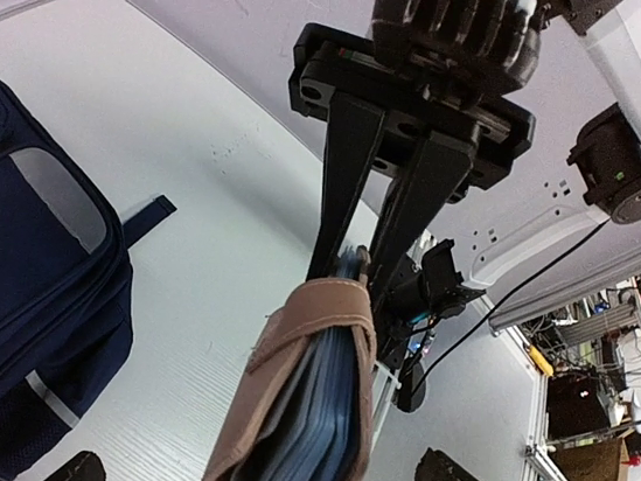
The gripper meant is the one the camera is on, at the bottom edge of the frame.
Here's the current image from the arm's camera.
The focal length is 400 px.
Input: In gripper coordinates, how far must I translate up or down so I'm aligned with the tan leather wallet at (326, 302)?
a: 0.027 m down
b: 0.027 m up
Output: b
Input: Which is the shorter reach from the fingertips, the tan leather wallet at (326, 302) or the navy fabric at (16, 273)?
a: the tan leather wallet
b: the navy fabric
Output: a
